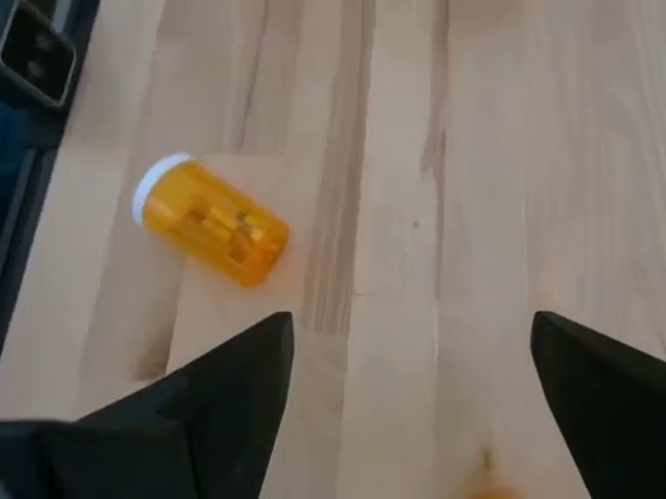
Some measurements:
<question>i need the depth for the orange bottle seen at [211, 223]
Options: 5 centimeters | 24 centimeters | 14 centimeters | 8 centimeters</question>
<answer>24 centimeters</answer>
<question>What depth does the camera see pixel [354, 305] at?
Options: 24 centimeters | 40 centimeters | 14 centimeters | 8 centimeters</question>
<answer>24 centimeters</answer>
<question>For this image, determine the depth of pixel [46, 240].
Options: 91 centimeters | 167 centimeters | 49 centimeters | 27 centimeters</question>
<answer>27 centimeters</answer>
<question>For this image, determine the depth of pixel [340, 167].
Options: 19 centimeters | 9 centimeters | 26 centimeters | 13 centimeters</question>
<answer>26 centimeters</answer>
